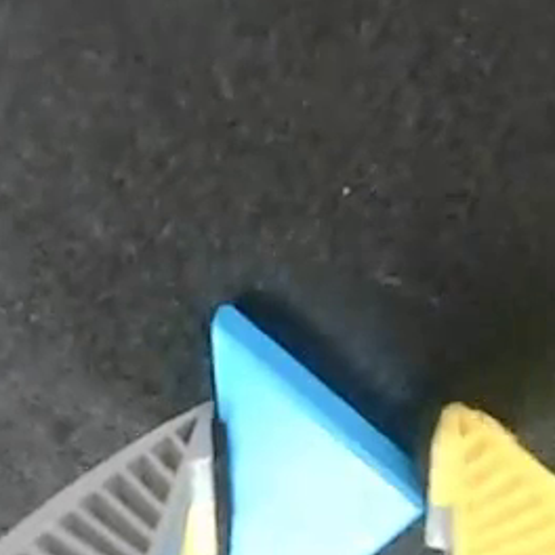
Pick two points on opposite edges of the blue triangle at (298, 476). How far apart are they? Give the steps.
True size ≈ 2.0 cm
Edge pixels: (232, 482), (408, 468)
Apparent size = √((408 - 232)² + (482 - 468)²) = 177 px
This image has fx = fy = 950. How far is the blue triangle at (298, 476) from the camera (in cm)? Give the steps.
Distance = focal length · true size / apparent size = 950 · 2.0 / 177 = 10.7 cm
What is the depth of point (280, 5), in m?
0.091
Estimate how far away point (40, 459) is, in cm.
11.2
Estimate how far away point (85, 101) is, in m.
0.095
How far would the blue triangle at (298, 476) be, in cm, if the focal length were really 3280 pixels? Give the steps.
Distance = focal length · true size / apparent size = 3280 · 2.0 / 177 = 37.1 cm
